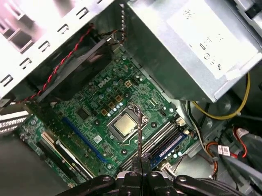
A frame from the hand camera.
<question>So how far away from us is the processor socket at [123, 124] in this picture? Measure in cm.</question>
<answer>Somewhere near 29.9 centimetres.</answer>
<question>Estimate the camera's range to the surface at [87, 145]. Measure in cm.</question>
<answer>Estimated at 29.0 centimetres.</answer>
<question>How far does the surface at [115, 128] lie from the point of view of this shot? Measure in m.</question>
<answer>It's 0.300 metres away.</answer>
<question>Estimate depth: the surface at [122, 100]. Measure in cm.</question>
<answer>I'd estimate 30.3 centimetres.</answer>
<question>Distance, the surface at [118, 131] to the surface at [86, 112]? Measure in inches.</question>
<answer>About 2.7 inches, straight-line.</answer>
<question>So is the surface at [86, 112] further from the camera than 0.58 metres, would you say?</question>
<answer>no</answer>
